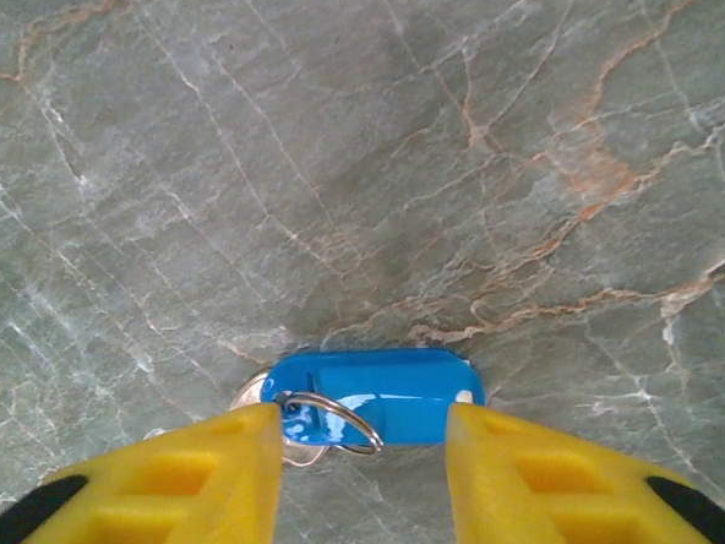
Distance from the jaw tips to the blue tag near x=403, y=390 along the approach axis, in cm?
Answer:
0.8 cm
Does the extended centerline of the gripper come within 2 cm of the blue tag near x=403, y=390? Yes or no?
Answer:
yes
